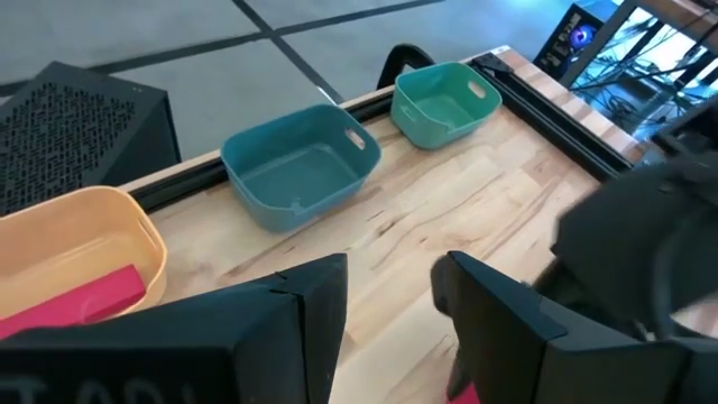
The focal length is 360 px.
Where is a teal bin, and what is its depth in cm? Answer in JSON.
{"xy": [447, 100], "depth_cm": 58.0}
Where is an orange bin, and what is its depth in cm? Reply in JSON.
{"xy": [85, 233], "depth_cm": 31.1}
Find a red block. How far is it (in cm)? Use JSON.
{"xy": [95, 301], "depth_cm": 28.4}
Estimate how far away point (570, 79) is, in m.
1.746
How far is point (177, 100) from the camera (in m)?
1.601
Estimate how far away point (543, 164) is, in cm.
56.2
